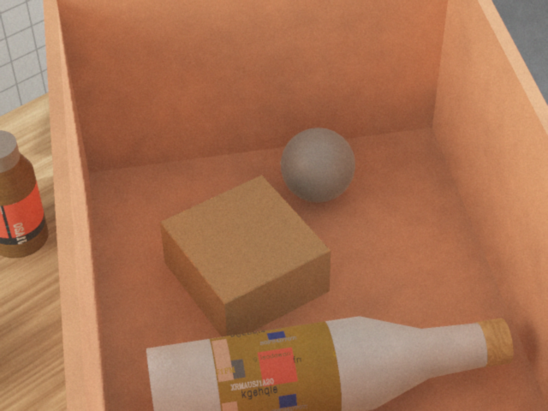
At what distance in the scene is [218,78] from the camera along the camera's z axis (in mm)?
831

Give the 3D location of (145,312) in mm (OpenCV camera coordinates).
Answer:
(-90, 75, 779)

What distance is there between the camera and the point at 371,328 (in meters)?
0.694

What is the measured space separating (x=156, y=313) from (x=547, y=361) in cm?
26.9

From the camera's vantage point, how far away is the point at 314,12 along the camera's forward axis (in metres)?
0.803

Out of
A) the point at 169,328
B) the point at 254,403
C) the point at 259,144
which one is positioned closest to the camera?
the point at 254,403

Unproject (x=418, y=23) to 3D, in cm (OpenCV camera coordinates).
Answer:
(10.8, -13.6, 82.8)

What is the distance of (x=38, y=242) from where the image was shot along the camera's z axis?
0.821 m

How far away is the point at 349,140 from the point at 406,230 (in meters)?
0.106

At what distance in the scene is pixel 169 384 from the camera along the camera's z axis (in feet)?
2.193

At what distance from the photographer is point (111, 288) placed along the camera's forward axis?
0.794 m

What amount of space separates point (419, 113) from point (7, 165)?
0.333 m

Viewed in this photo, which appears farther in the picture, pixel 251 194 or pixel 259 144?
pixel 259 144

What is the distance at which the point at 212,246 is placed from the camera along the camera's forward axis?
2.495 ft

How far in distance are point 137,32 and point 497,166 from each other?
0.887ft

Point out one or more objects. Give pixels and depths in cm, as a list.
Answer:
- box [246,257]: 75.3 cm

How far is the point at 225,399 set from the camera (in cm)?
67.1

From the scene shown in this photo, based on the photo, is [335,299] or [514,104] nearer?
[514,104]
